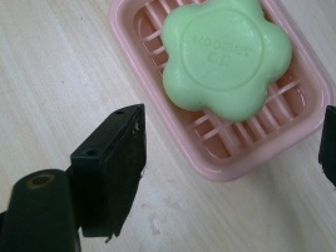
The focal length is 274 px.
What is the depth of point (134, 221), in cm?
17.6
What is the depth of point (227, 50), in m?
0.125
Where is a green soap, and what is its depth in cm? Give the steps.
Pixel: (226, 55)
Endpoints: (166, 18), (270, 85)
Size in pixels = sqrt((270 - 166)**2 + (85 - 18)**2) = 124 px
True size ~ 6.0 cm
Distance from the camera = focal length * true size / size in pixels = 274 * 6.0 / 124 = 13.3 cm
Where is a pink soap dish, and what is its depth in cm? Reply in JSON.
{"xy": [310, 85], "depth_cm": 14.4}
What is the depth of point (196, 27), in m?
0.127
